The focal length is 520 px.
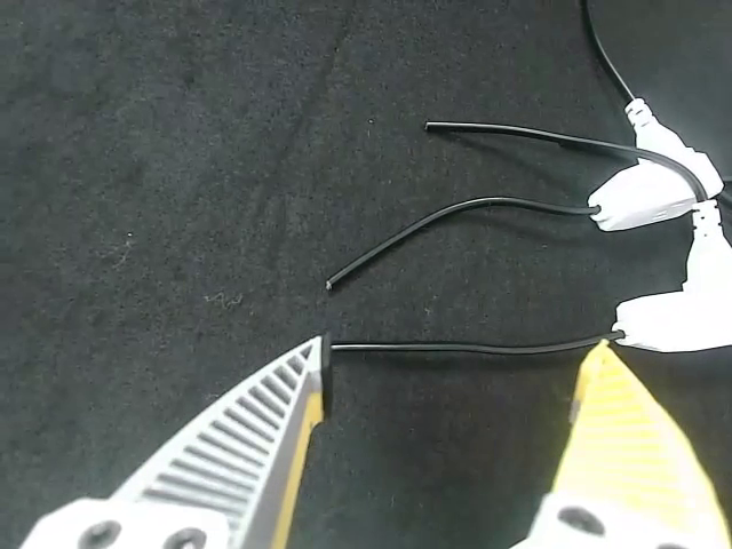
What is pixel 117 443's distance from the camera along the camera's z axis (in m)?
0.176

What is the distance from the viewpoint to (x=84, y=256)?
0.193 metres

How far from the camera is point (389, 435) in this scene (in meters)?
0.193

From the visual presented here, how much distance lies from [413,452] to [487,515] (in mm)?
35

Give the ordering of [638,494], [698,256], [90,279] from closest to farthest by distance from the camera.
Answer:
1. [638,494]
2. [90,279]
3. [698,256]

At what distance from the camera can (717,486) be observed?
211 millimetres

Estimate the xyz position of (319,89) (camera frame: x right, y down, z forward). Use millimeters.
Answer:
(-15, -81, 235)

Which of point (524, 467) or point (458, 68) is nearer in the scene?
point (524, 467)

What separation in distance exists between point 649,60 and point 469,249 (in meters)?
0.162

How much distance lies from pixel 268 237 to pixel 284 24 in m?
0.106

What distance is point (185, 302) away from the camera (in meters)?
0.194

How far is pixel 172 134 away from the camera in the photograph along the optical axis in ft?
0.703

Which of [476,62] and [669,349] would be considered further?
[476,62]

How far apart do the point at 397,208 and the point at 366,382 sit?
0.246 ft

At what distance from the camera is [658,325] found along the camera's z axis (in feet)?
0.668

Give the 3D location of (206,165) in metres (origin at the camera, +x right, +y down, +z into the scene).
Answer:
(-0.060, -0.043, 0.213)

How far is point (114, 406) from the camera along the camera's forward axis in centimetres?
17.9

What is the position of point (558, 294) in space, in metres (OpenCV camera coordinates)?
(0.089, 0.011, 0.225)

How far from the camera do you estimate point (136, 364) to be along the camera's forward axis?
18.4 centimetres

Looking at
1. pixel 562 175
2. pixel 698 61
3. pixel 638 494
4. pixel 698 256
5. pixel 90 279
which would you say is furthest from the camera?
pixel 698 61

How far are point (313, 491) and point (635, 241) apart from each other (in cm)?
18.0

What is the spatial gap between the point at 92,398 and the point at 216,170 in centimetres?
9.7

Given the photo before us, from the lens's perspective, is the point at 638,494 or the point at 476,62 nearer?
the point at 638,494
